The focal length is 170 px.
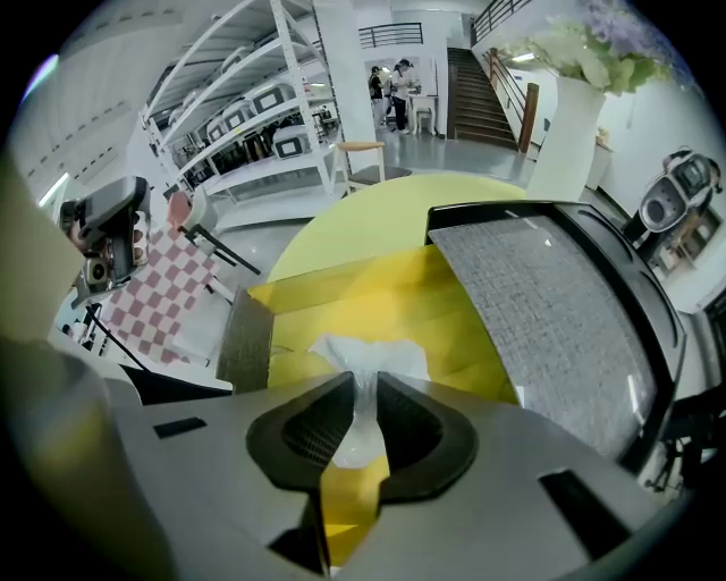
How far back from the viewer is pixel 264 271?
1328 millimetres

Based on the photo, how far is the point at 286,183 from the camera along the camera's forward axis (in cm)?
199.3

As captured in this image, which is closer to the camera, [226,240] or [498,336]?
[498,336]

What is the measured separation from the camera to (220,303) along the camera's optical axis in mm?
1225

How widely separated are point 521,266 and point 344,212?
0.922 feet

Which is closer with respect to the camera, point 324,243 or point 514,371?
point 514,371

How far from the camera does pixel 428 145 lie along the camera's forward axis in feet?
6.904

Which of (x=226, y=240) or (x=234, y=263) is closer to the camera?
(x=234, y=263)

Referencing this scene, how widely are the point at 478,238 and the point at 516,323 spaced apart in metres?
0.072

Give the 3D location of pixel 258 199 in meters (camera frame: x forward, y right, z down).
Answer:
(2.022, -1.502, -1.270)

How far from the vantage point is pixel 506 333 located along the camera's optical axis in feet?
0.256

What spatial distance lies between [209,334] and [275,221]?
4.331ft

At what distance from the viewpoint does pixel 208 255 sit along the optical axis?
2.894 feet

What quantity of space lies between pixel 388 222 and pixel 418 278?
143 mm

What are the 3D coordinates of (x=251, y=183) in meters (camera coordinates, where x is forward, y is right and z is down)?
(2.113, -1.754, -1.642)

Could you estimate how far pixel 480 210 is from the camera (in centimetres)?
12.2

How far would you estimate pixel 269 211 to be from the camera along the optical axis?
1.706 meters

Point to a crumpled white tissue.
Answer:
(366,369)

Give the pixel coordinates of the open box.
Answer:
(373, 301)
